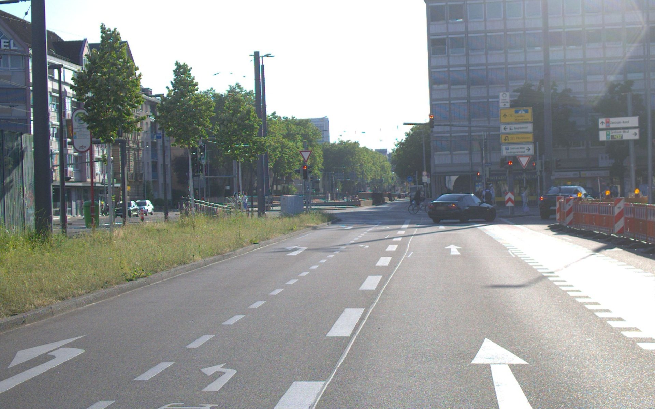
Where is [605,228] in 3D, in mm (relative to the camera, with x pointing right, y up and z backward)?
(9465, -950, -39545)

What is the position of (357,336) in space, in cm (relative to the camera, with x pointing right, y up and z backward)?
(34, -145, -1248)

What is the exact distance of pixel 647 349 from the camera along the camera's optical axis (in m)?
11.4

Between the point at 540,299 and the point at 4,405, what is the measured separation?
9.89 meters

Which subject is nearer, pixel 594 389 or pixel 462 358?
pixel 594 389

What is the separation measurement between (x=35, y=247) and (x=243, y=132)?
25555 millimetres

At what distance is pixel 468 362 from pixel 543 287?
28.2 feet

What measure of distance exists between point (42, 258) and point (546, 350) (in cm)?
1166

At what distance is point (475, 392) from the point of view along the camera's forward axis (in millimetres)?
8970

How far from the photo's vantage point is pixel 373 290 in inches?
724

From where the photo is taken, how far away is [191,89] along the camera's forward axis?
38.2 metres

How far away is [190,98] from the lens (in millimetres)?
38633

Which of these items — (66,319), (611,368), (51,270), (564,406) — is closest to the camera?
(564,406)

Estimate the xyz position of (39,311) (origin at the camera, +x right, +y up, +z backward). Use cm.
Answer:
(-345, -134, -1414)

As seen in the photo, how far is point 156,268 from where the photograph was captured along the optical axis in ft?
68.0

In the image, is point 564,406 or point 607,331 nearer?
point 564,406

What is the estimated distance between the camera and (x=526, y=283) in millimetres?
19528

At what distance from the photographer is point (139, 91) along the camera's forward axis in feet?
93.5

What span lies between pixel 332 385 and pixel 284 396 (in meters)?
0.66

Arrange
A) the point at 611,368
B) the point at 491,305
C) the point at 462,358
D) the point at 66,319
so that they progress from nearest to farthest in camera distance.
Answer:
the point at 611,368, the point at 462,358, the point at 66,319, the point at 491,305

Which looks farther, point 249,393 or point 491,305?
point 491,305

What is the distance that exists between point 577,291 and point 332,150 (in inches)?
1968

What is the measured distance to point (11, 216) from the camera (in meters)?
24.8
